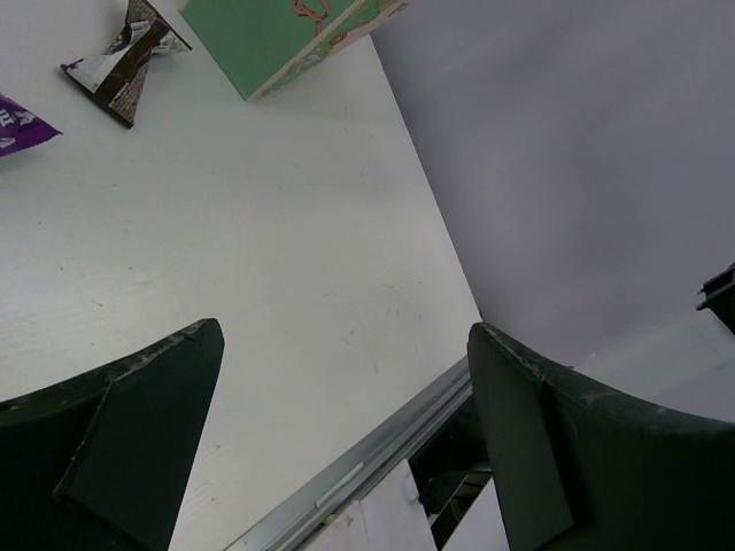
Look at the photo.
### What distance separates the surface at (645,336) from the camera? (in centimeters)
41.9cm

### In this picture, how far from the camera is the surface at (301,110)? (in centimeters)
57.1cm

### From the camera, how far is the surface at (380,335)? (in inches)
21.7in

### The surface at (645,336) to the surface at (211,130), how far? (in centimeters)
46.5cm

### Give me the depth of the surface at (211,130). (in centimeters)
44.9cm

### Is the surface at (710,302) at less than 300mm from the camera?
no

